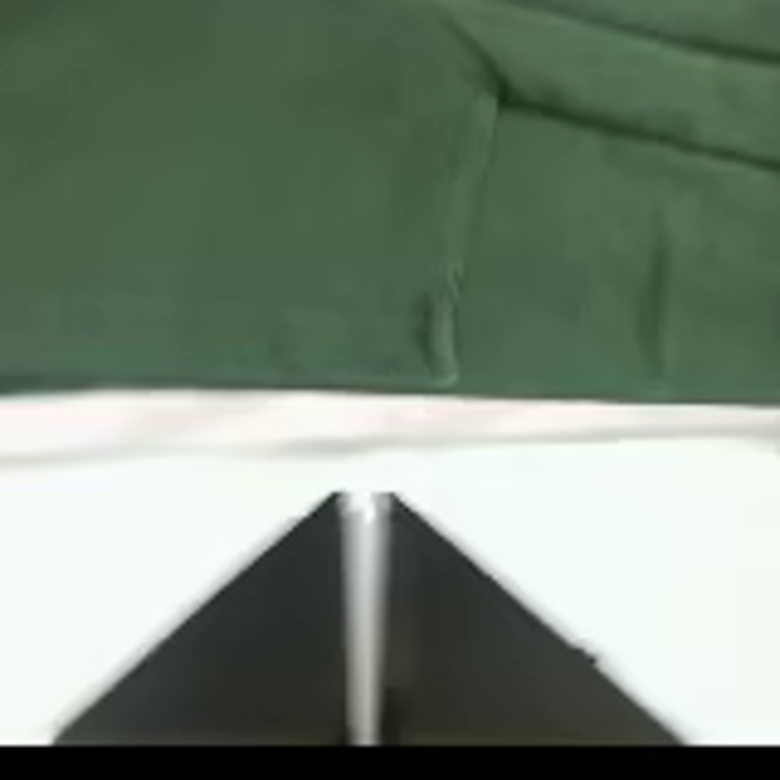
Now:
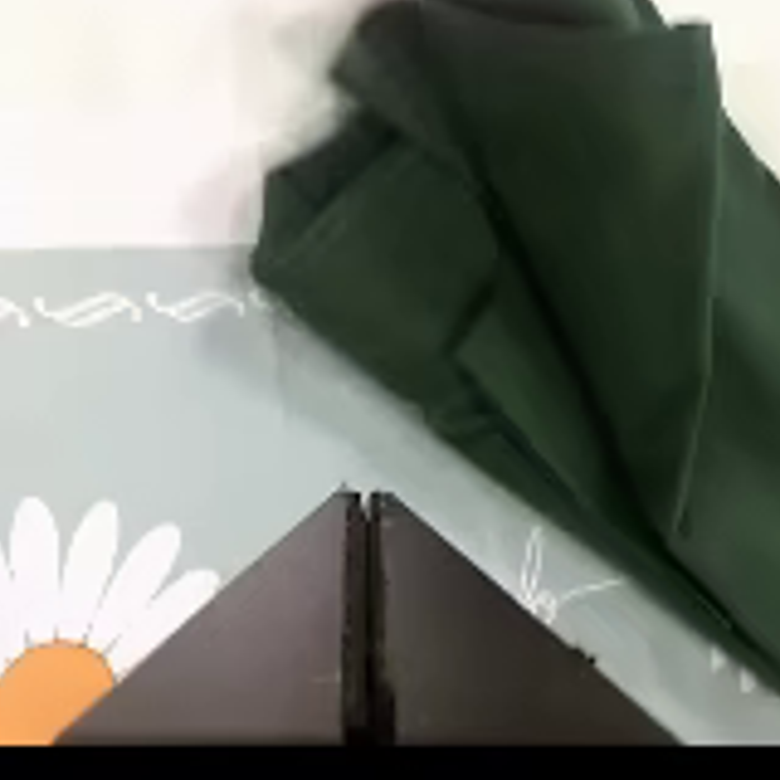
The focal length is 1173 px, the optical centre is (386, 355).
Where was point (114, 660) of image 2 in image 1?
out of view
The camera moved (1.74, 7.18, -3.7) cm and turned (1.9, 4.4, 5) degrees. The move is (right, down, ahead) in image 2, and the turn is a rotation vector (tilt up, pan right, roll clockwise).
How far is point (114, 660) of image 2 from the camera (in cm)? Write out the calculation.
Match in image 1: out of view, so can't triangulate
Depth ~ 34.1 cm
